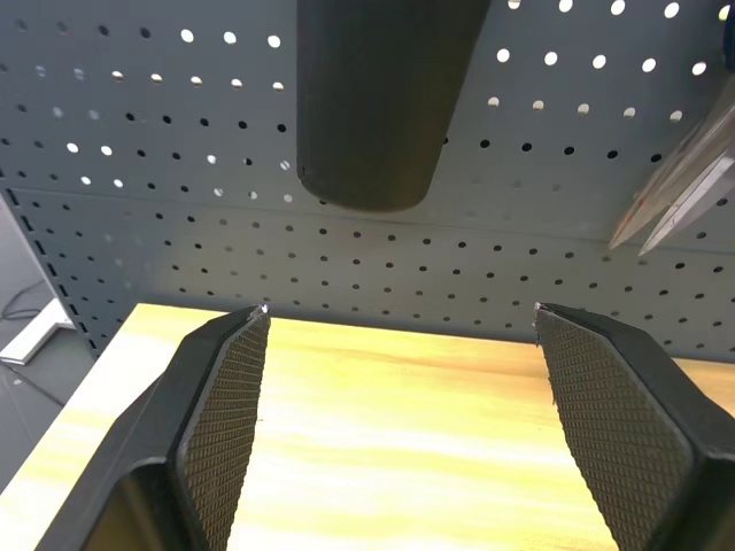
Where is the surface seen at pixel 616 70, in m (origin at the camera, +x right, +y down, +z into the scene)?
(0.118, -0.098, 0.212)

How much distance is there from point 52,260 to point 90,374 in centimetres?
12.1

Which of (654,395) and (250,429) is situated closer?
(654,395)

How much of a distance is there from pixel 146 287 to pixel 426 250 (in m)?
0.24

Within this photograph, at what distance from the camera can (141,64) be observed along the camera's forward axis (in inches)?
9.52

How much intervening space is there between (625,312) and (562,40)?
0.20 meters

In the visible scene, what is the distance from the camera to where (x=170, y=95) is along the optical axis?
252 millimetres

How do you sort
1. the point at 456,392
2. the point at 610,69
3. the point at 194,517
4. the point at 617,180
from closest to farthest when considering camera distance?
the point at 194,517 < the point at 610,69 < the point at 617,180 < the point at 456,392

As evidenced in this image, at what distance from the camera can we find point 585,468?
3.30 inches

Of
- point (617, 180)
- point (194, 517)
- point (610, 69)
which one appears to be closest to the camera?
point (194, 517)

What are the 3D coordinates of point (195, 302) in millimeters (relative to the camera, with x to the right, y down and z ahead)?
(-143, 21, 377)

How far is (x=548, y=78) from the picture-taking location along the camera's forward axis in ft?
0.72

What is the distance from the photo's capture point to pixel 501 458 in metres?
0.28

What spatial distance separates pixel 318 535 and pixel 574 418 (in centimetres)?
20.2

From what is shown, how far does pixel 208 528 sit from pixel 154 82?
0.823 feet

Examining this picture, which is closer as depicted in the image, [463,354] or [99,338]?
[463,354]

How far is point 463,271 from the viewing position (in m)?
0.32

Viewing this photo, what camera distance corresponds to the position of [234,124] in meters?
0.26

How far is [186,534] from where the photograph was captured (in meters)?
0.06

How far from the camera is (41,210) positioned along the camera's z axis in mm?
335

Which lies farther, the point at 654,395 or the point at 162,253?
the point at 162,253

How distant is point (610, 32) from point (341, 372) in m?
0.25

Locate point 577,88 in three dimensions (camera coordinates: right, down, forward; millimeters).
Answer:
(103, -93, 220)
